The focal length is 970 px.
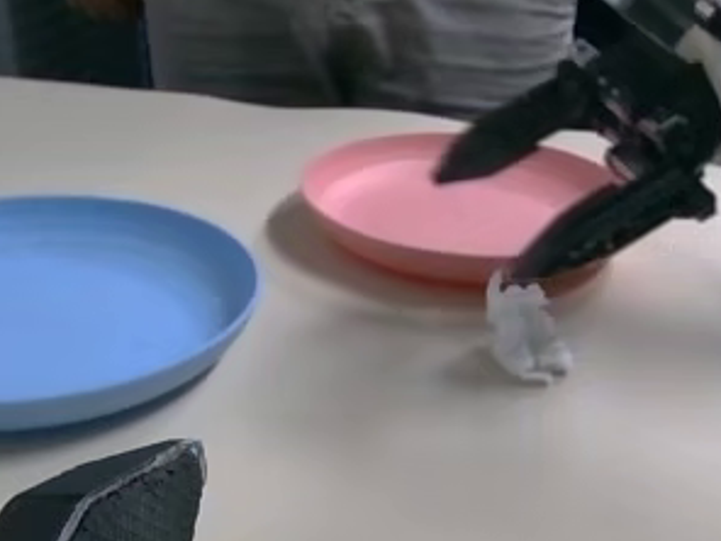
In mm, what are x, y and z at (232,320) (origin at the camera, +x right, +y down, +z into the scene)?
(-54, 22, 417)

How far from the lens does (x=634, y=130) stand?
383 millimetres

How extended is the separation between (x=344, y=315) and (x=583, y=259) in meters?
0.120

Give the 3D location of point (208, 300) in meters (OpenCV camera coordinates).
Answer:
(-0.068, 0.015, 0.441)

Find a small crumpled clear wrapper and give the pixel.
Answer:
(520, 330)

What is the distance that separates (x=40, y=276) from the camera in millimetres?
464

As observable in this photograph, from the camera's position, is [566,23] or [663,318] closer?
[663,318]

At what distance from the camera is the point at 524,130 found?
41.7 centimetres

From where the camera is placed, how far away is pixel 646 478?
34.2cm

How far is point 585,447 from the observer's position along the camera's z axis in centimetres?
36.0

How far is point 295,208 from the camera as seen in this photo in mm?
562

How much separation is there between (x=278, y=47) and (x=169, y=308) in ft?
1.642

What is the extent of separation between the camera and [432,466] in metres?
0.346

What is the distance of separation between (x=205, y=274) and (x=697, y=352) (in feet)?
0.759

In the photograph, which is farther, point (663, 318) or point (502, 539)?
point (663, 318)

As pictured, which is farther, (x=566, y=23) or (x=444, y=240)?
(x=566, y=23)

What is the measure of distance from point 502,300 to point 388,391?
0.065 meters

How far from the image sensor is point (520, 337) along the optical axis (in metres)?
0.411
